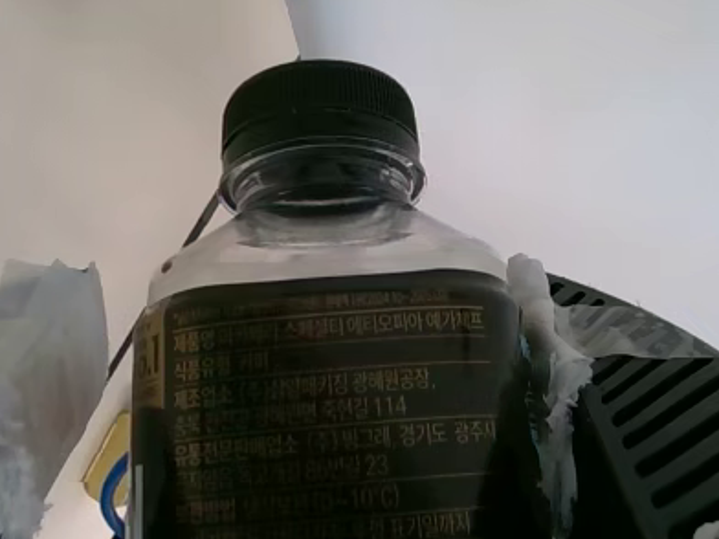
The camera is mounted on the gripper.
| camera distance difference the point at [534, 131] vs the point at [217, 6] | 13.2 centimetres |
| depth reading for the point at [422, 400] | 9.2 centimetres |
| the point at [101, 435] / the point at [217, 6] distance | 39.4 centimetres |
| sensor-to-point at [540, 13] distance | 51.5 centimetres |
